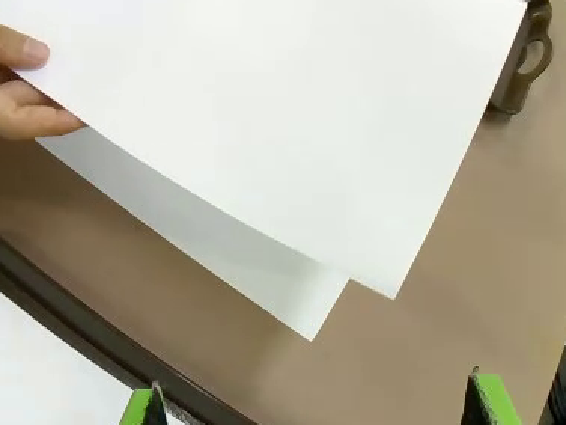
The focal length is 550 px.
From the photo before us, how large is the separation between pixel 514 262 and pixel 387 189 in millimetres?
311

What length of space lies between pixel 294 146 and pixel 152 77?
9.1 centimetres

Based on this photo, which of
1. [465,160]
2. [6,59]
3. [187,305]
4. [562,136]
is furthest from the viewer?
[562,136]

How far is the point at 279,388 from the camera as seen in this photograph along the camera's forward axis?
1.379 feet

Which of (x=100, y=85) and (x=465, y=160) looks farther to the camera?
(x=465, y=160)

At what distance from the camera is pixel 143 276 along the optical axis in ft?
1.40

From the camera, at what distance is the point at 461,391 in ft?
1.51

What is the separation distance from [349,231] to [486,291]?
0.29m

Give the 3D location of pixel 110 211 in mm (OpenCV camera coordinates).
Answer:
(-144, -1, 438)

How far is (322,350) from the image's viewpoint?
44.2 cm

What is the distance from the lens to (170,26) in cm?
31.6

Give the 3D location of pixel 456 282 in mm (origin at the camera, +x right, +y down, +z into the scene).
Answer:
(168, 67, 504)

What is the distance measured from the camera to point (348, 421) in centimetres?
42.4

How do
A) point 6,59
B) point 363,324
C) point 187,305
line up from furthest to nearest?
point 363,324
point 187,305
point 6,59

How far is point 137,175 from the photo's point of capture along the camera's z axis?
457mm

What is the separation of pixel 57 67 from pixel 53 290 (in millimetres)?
173

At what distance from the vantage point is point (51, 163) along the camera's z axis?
0.44 m

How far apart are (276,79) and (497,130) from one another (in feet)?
1.27

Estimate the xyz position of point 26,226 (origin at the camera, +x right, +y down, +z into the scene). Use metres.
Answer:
(-0.211, 0.011, 0.413)

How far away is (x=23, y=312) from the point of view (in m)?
0.38

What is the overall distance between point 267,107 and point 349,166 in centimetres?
5.7

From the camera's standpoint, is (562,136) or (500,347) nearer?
(500,347)

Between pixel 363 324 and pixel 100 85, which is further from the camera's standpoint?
pixel 363 324
